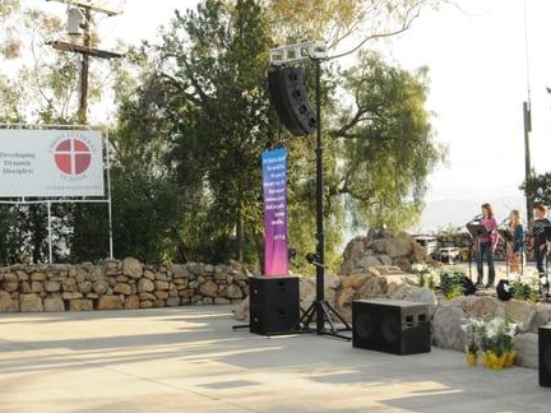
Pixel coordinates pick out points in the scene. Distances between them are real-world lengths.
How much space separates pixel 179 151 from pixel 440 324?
1174cm

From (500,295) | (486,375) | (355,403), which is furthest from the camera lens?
(500,295)

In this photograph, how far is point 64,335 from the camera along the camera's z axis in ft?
38.2

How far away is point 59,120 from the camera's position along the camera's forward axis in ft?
58.0

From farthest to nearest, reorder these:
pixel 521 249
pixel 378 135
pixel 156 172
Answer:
1. pixel 378 135
2. pixel 156 172
3. pixel 521 249

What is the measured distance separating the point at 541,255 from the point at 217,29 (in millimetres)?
10799

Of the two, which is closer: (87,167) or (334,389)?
(334,389)

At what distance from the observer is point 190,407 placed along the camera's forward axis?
6.74m

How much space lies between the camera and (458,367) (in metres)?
8.54

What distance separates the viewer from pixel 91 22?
27.7 metres

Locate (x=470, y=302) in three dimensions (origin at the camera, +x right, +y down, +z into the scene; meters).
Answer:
(2.30, 1.14, 10.11)

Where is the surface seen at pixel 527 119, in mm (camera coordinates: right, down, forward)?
(8380, -2909, 28280)

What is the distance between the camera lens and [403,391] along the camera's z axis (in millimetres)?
7336

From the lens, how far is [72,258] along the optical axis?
56.2 feet

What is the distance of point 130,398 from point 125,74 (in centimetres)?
2230

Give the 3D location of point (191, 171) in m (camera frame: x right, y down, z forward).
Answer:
(-2.04, -0.86, 20.68)

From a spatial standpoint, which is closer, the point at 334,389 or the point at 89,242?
the point at 334,389

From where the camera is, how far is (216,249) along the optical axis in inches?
855

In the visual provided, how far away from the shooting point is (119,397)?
7.20 metres

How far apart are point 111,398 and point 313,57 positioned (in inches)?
223

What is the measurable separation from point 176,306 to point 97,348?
6050 millimetres

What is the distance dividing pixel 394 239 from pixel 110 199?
6.27m

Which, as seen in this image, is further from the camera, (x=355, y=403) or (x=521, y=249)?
(x=521, y=249)
